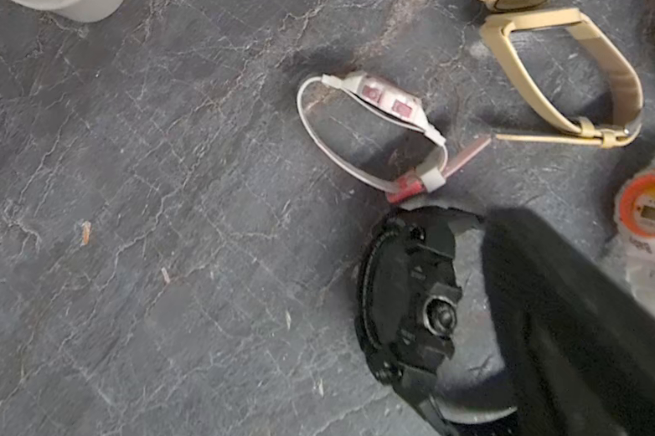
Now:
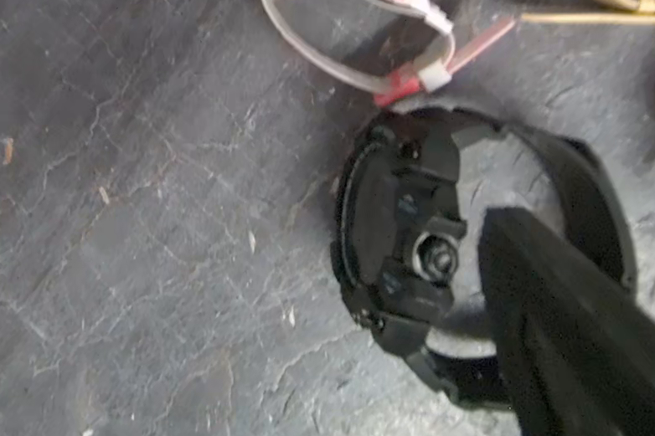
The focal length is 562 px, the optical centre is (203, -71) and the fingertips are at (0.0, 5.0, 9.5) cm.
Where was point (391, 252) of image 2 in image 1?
[406, 312]
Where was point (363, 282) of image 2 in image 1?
[383, 343]
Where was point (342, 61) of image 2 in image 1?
[360, 167]
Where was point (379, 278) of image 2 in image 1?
[397, 334]
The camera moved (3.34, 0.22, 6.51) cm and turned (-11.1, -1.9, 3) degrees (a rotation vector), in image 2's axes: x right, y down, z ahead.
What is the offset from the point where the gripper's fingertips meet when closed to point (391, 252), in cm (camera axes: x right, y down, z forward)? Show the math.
Same point in image 1: (406, 312)
Lens distortion: small, but non-square pixels can throw off triangulation
Estimated depth ≈ 14.5 cm
Right of the camera ≈ 4.8 cm
Down from the camera ≈ 7.8 cm
Offset = (right, down, depth) - fingertips = (4.8, 7.8, 14.5) - (0.0, 5.0, 9.5) = (4.8, 2.8, 5.0) cm
Between the fingers? no
